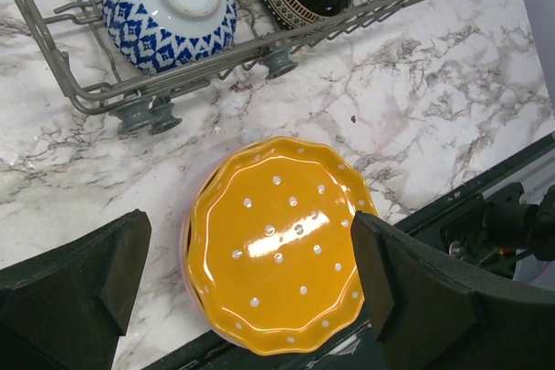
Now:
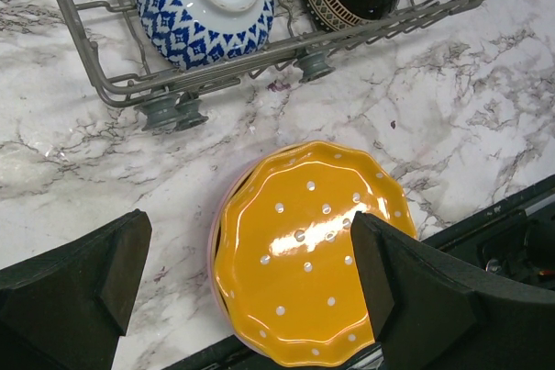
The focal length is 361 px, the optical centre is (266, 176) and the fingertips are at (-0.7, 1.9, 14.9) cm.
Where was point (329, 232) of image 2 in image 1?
[297, 224]
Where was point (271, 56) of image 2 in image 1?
[237, 55]
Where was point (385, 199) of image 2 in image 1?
[349, 189]
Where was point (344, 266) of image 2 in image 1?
[313, 256]
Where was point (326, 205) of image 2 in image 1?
[292, 198]
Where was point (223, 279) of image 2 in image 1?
[196, 275]
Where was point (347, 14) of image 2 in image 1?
[306, 12]
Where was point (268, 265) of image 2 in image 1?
[240, 259]
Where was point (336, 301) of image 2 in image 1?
[308, 290]
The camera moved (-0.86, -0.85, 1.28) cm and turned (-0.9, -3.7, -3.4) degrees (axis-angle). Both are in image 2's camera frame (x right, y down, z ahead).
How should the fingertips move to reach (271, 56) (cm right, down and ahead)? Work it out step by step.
Match in image 1: (237, 55)
Lens distortion: small
Without the rotation = (237, 55) rotated by (0.9, 3.7, 3.4) degrees = (268, 48)
Parallax in y = 48 - 56 = -8 px, too small to triangulate
Estimated depth ~ 26.2 cm
Right of the camera = (x - centre x) * depth / focal length = (271 - 266) * 26.2 / 361 = 0.4 cm
Down from the camera = (y - centre y) * depth / focal length = (56 - 176) * 26.2 / 361 = -8.7 cm
From the fingertips = (right, down, depth) - fingertips = (0.4, -8.7, 26.2) - (-0.7, 1.9, 14.9) = (1.1, -10.6, 11.3) cm
If I closed now, would that point be between the fingertips? no
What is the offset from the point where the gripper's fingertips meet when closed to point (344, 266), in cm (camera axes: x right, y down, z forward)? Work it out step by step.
Match in image 1: (313, 256)
Lens distortion: small
Without the rotation = (313, 256) rotated by (0.9, 3.7, 3.4) degrees = (332, 254)
Parallax in x = 332 - 344 = -12 px
Pixels from centre = 332 - 266 = 66 px
Depth = (focal length * move right - pixels from centre * move ahead) / parallax = (361 * (-0.86) - 66 * 1.28) / (-12) = (-310.46 - 84.48) / (-12) = -394.94 / (-12) = 32.9 cm
Right of the camera = (x - centre x) * depth / focal length = (344 - 266) * 32.9 / 361 = 7.1 cm
Down from the camera = (y - centre y) * depth / focal length = (266 - 176) * 32.9 / 361 = 8.2 cm
From the fingertips = (right, down, depth) - fingertips = (7.1, 8.2, 32.9) - (-0.7, 1.9, 14.9) = (7.8, 6.3, 18.0) cm
If I closed now, would that point be between the fingertips? no
